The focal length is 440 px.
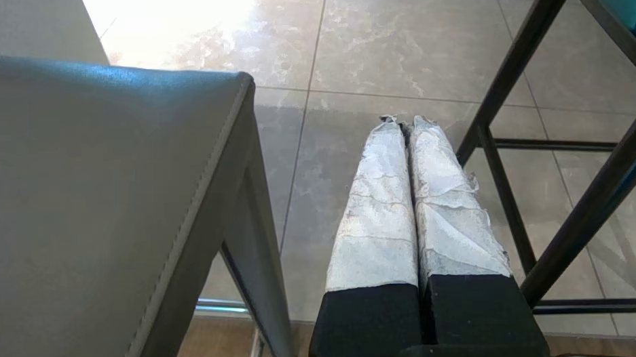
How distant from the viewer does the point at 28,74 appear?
25.9 cm

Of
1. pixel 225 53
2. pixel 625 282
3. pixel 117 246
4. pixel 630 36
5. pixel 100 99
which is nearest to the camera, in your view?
pixel 117 246

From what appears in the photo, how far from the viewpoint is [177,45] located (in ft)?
4.114

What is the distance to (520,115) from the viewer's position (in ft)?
3.539

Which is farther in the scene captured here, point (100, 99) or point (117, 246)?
point (100, 99)

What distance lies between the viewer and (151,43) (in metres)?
1.262

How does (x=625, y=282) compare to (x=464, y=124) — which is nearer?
(x=625, y=282)

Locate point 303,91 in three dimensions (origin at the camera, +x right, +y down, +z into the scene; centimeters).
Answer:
(-3.4, -22.4, 113.2)

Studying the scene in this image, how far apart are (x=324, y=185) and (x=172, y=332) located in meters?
0.755

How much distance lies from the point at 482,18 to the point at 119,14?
3.727 ft

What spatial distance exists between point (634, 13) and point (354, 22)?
1071mm

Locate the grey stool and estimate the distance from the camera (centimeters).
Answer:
[79,206], 19.9 centimeters

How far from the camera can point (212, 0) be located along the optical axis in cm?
141.3

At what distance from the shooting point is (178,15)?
135.6 cm

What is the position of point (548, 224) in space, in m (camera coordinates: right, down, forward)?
(0.477, 0.096, 0.868)

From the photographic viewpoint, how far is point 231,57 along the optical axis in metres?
1.220

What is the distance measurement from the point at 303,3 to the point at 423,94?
0.554m

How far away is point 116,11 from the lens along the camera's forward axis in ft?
4.464
